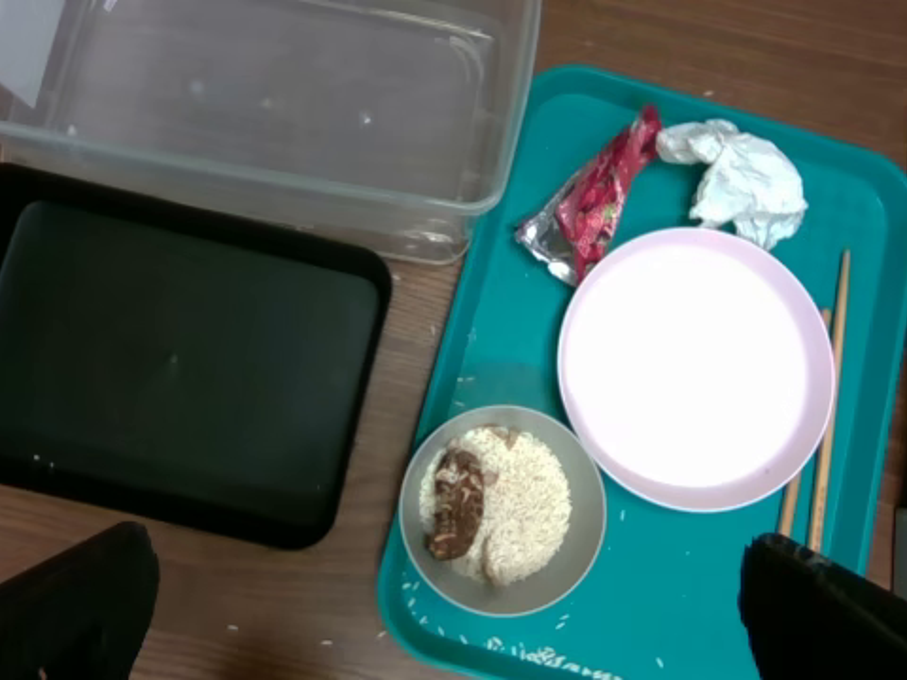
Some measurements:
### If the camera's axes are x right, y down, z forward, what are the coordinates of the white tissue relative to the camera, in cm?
[19.4, -10.0, 39.9]

